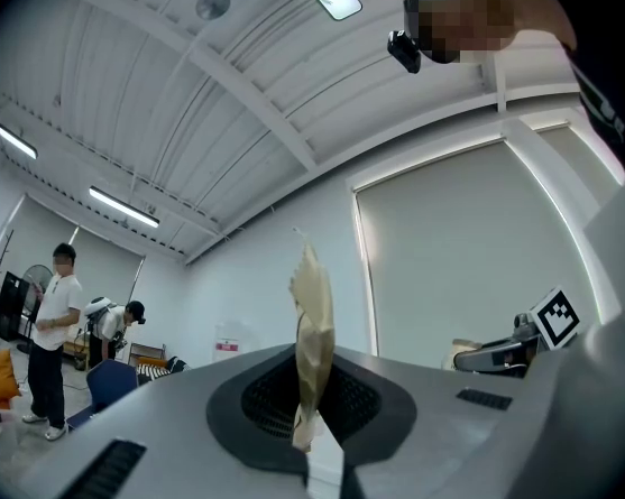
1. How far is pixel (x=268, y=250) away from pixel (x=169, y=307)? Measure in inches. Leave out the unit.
131.2
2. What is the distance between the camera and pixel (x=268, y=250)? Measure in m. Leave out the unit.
1.847
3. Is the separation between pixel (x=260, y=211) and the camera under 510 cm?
Yes.
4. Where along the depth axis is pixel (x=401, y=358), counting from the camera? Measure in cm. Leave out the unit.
84.1
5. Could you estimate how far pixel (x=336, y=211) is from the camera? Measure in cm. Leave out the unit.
149.1
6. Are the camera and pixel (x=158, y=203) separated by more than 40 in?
Yes.
